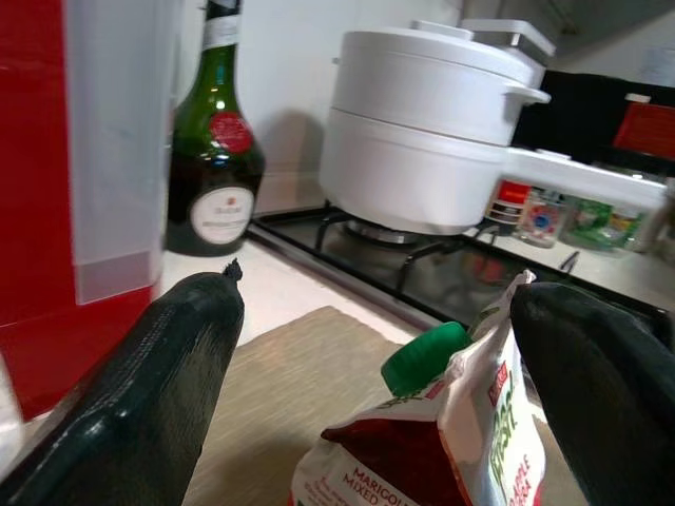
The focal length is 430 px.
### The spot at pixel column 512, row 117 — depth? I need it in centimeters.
39.8 centimeters.

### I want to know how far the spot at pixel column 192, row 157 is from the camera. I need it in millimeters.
335 millimeters.

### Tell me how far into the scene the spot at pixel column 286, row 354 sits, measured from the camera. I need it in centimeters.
27.3 centimeters.

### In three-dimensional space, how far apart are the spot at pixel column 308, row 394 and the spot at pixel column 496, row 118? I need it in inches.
11.5 inches.

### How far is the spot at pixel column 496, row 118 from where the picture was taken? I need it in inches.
15.1 inches.

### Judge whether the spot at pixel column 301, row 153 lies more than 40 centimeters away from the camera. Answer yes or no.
Yes.

